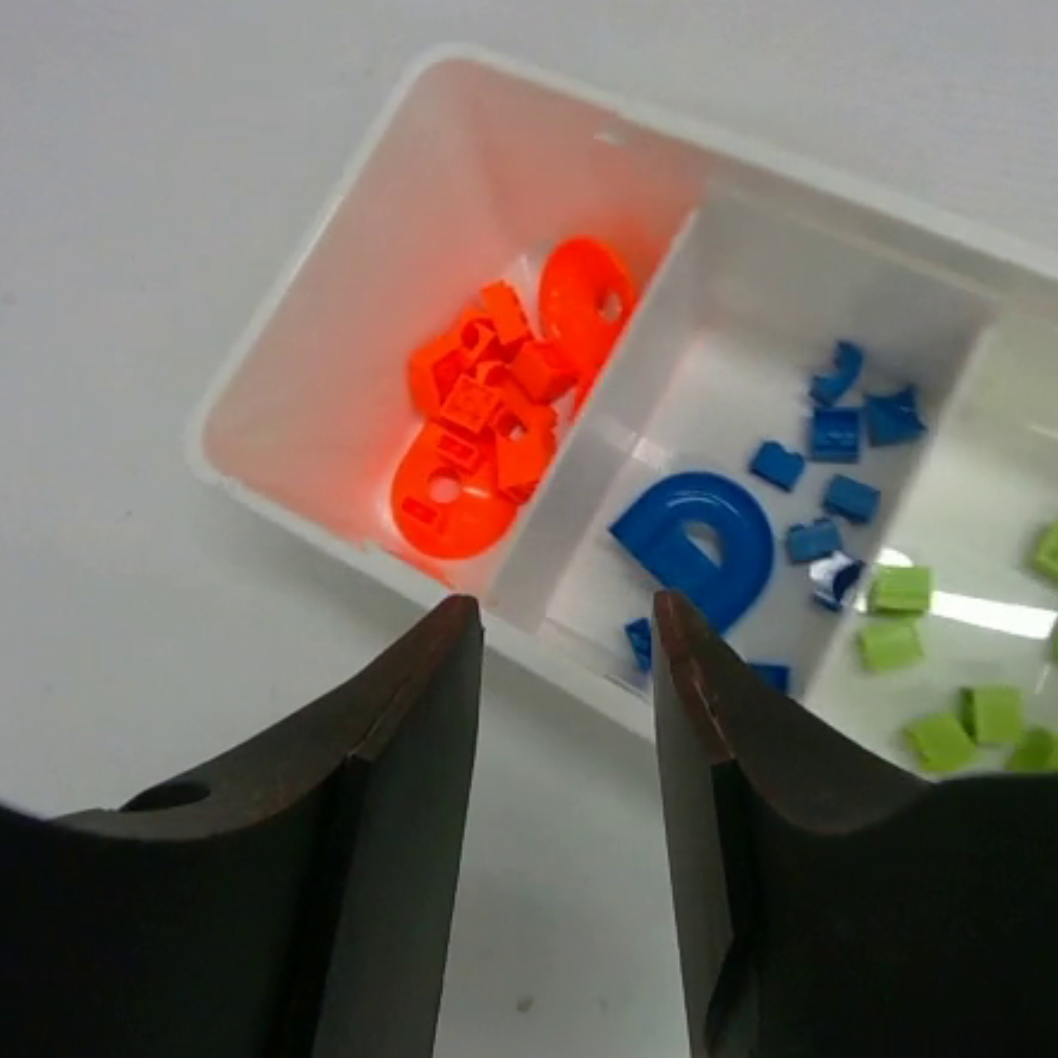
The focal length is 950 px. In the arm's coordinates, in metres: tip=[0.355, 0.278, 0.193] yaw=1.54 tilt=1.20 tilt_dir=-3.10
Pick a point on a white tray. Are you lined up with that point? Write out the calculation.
White tray: at (307, 341)
Spot straight below the gripper: (683, 708)
Offset right in the image ≈ -0.095 m
Offset up in the image ≈ 0.098 m
Image right, in the arm's axes = (cos(yaw), sin(yaw)) = (cos(1.54), sin(1.54)) = (0.031, 1.000)
Image up, in the arm's axes = (-sin(yaw), cos(yaw)) = (-1.000, 0.031)
Move = offset right * image right + offset up * image up = -0.095 * (0.031, 1.000) + 0.098 * (-1.000, 0.031) = (-0.101, -0.092) m
New position = tip + move = (0.355, 0.278) + (-0.101, -0.092) = (0.254, 0.186) m
Length of the move = sqrt((-0.101)^2 + (-0.092)^2) = 0.137 m
Lined up (within 0.02 m)? 0.137 >= 0.02, so no
